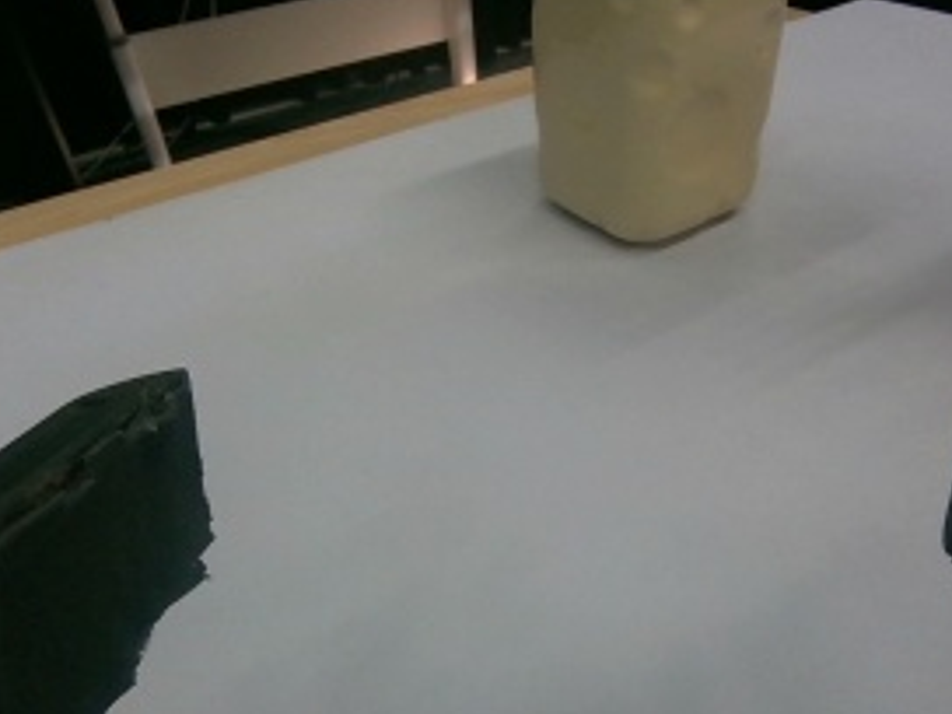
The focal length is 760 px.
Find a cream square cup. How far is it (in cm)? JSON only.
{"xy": [656, 22], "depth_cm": 27.1}
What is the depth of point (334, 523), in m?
0.227
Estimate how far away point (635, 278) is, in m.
0.319
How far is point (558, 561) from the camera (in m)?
0.212
